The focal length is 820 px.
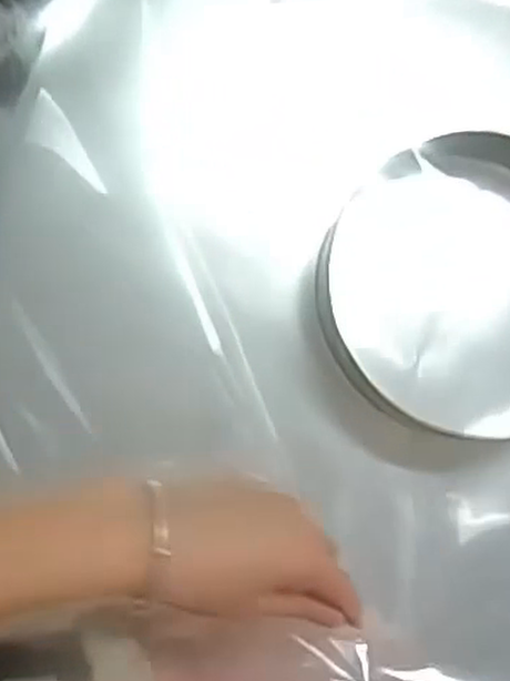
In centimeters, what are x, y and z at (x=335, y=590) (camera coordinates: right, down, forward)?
(4.2, 13.3, 43.6)

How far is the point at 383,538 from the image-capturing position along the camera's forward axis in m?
0.54

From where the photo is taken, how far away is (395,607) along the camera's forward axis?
1.755ft

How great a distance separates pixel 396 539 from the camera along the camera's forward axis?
536 mm

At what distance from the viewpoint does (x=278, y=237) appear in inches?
21.59

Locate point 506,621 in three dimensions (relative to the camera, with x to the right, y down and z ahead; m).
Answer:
(0.167, 0.188, 0.553)

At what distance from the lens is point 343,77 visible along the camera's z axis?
56.7 cm

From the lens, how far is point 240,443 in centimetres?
52.1

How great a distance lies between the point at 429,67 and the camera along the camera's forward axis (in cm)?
57.3

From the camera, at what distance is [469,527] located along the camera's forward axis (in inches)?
21.60

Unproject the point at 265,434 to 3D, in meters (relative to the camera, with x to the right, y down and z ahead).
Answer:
(0.006, 0.061, 0.528)

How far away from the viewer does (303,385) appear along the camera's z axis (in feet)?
1.76

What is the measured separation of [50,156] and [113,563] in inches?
9.90

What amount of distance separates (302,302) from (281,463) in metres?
0.11
